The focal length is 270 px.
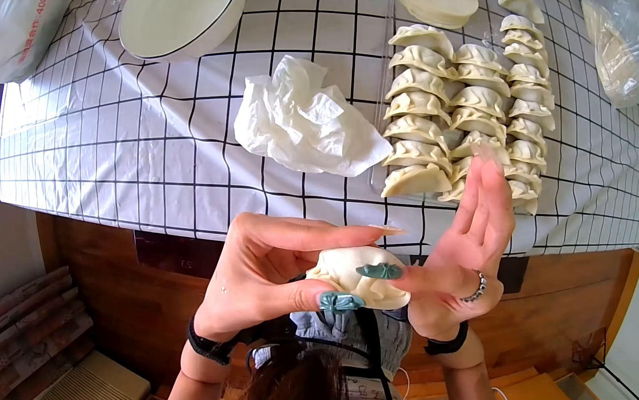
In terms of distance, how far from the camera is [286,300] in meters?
0.135

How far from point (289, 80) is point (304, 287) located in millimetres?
170

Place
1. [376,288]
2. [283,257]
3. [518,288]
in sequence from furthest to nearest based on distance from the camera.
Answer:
[518,288]
[283,257]
[376,288]

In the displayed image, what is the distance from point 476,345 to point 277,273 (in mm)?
294

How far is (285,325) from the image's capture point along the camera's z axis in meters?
0.221

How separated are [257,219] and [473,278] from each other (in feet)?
0.407

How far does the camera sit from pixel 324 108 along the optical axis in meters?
0.211

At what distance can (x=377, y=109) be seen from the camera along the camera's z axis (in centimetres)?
23.9

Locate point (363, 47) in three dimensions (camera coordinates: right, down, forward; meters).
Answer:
(0.042, -0.146, 0.229)

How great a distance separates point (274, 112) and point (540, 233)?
31.9 centimetres

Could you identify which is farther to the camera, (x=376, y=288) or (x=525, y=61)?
(x=525, y=61)

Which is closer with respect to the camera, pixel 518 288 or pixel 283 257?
pixel 283 257

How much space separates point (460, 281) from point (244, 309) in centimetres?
11.8

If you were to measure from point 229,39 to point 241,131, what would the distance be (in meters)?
0.107

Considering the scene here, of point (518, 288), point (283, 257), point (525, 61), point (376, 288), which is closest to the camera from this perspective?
point (376, 288)

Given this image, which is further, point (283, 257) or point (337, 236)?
point (283, 257)

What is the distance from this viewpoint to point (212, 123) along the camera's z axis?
9.60 inches

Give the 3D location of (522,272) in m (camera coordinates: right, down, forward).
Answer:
(0.527, 0.187, 0.544)

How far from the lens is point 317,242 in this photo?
0.460 feet

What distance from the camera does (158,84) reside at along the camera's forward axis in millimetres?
237

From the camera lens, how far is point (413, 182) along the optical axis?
0.223 m

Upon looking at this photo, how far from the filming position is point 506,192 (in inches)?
3.87

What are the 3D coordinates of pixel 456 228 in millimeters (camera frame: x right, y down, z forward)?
(91, 19, 164)
